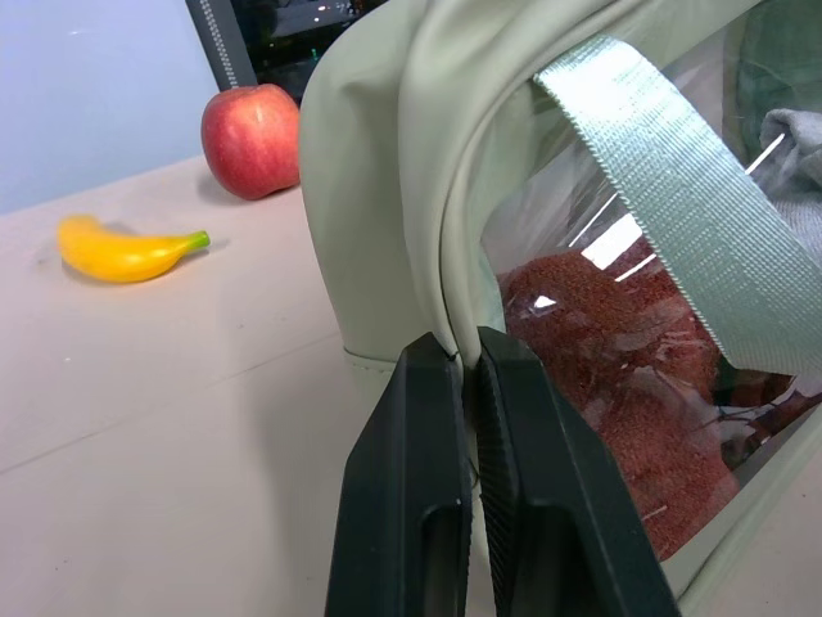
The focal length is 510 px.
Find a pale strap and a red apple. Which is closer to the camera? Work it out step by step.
Pale strap: at (746, 275), depth ≈ 9.4 cm
Red apple: at (249, 122), depth ≈ 39.9 cm
Depths: 9.4 < 39.9
Answer: pale strap
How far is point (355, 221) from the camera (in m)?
0.12
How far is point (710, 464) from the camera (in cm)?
15.8
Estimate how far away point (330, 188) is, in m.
0.12
